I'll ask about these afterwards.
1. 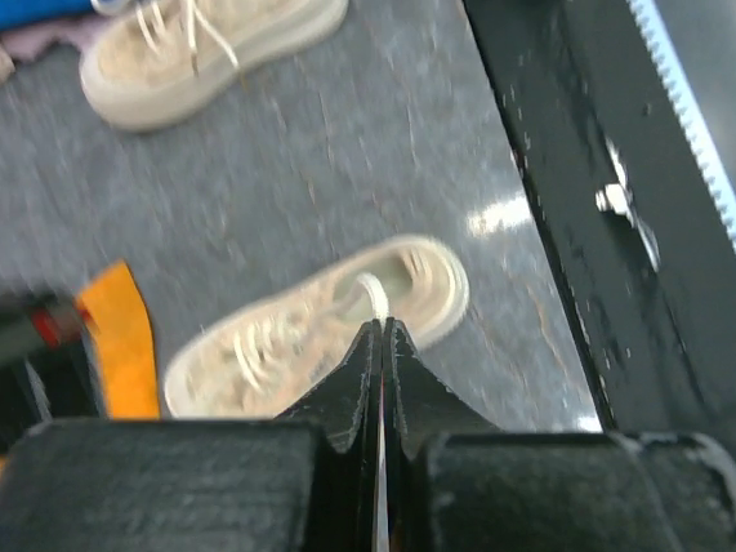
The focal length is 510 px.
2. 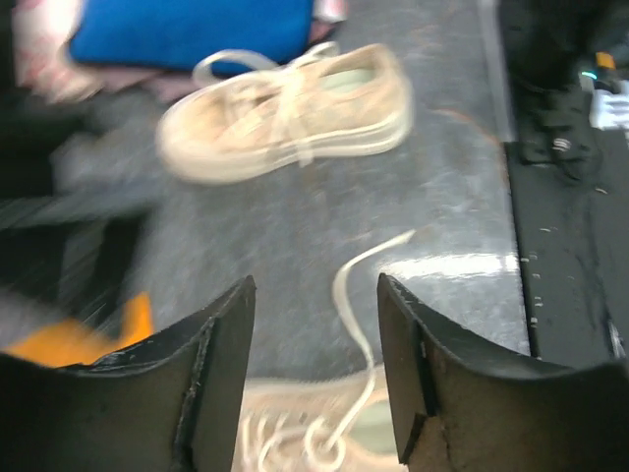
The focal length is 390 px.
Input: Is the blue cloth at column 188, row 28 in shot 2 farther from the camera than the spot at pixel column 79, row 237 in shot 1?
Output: No
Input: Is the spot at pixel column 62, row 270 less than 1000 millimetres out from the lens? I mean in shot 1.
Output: Yes
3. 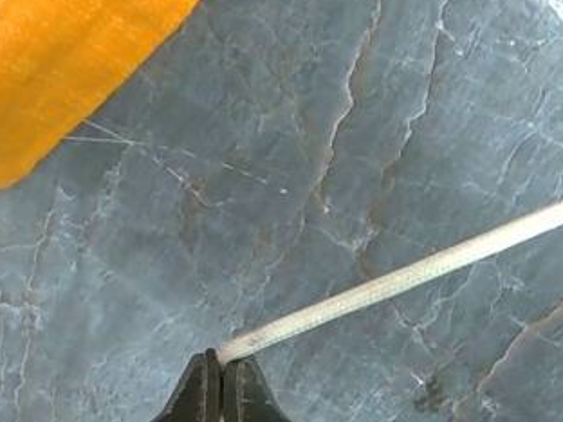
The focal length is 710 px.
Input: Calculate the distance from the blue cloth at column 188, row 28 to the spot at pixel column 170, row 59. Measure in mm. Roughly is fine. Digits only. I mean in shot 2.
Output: 37
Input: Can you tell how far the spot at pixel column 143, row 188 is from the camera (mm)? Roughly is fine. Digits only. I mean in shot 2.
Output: 415
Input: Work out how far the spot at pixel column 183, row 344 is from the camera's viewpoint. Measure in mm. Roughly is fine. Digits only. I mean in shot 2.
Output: 83
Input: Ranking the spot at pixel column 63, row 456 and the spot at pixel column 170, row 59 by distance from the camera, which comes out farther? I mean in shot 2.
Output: spot at pixel column 170, row 59
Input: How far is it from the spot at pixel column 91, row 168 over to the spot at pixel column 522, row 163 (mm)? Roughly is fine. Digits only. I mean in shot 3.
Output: 135
